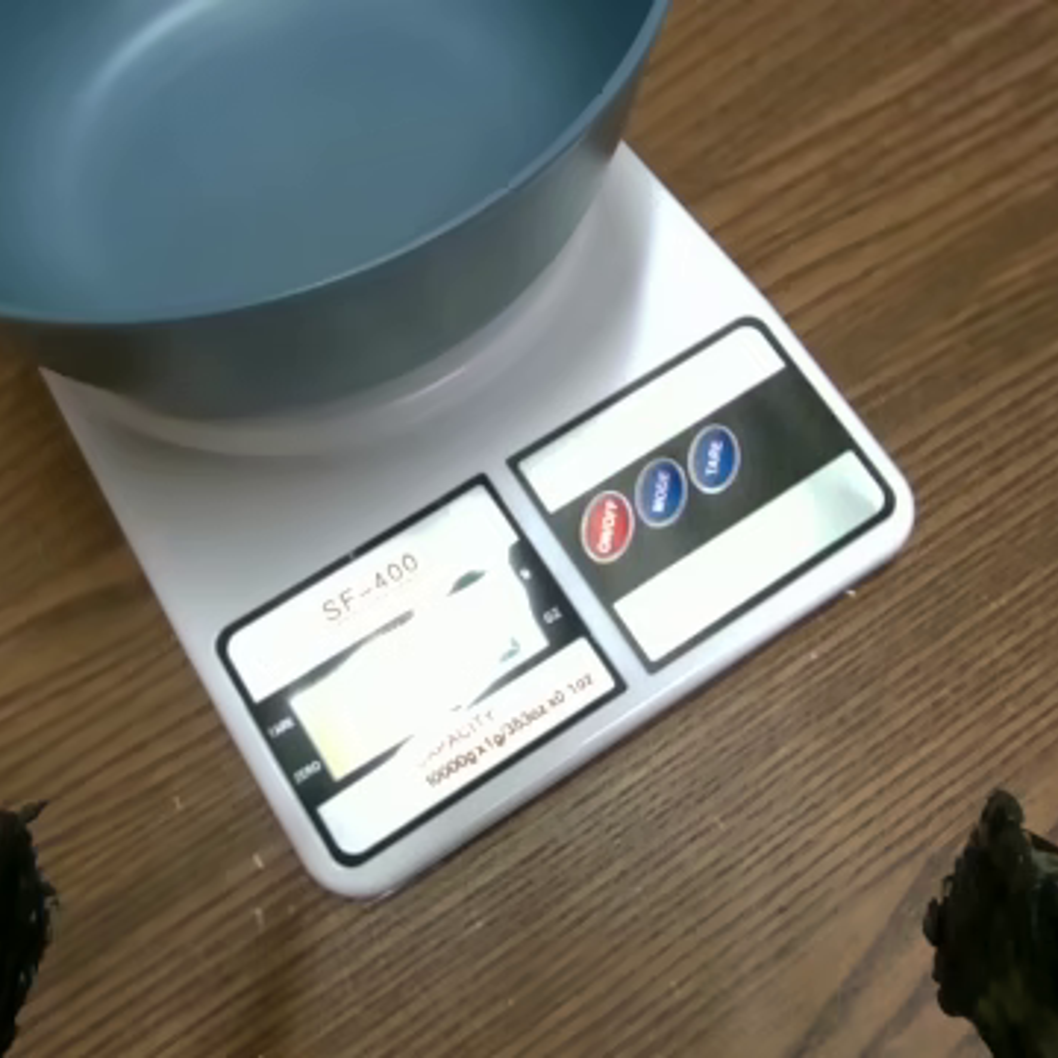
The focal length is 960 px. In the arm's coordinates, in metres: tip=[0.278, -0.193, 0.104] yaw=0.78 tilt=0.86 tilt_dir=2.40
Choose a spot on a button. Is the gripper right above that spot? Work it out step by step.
Button: pixel (609, 512)
Going straight down, the gripper lands at: (535, 904)
Offset right in the picture ~ 0.017 m
Offset up in the picture ~ 0.079 m
Picture right, in the arm's axes = (cos(yaw), sin(yaw)) = (cos(0.78), sin(0.78)) = (0.711, 0.703)
Picture up, in the arm's axes = (-sin(yaw), cos(yaw)) = (-0.703, 0.711)
Move = offset right * picture right + offset up * picture up = 0.017 * (0.711, 0.703) + 0.079 * (-0.703, 0.711) = (-0.043, 0.068) m
New position = tip + move = (0.278, -0.193) + (-0.043, 0.068) = (0.235, -0.125) m
Distance to move = sqrt((-0.043)**2 + 0.068**2) = 0.080 m
Lined up (within 0.02 m)? 0.080 >= 0.02, so no
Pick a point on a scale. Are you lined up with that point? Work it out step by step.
Scale: pixel (465, 559)
Going straight down, the gripper lands at: (535, 904)
Offset right in the picture ~ -0.014 m
Offset up in the picture ~ 0.069 m
Picture right, in the arm's axes = (cos(yaw), sin(yaw)) = (cos(0.78), sin(0.78)) = (0.711, 0.703)
Picture up, in the arm's axes = (-sin(yaw), cos(yaw)) = (-0.703, 0.711)
Move = offset right * picture right + offset up * picture up = -0.014 * (0.711, 0.703) + 0.069 * (-0.703, 0.711) = (-0.058, 0.039) m
New position = tip + move = (0.278, -0.193) + (-0.058, 0.039) = (0.220, -0.154) m
Distance to move = sqrt((-0.058)**2 + 0.039**2) = 0.070 m
Lined up (within 0.02 m)? 0.070 >= 0.02, so no
